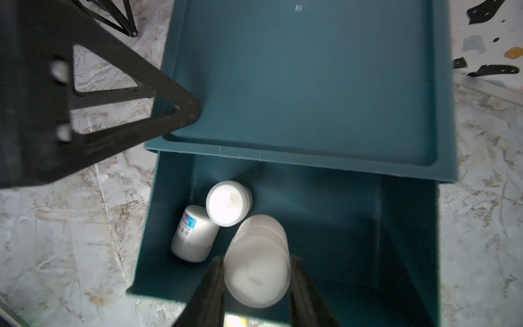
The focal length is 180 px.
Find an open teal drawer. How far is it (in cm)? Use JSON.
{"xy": [397, 255], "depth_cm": 13.7}
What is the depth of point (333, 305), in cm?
12.4
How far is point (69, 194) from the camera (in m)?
0.370
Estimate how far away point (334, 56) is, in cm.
11.9
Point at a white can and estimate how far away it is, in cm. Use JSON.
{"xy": [258, 245], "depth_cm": 8.7}
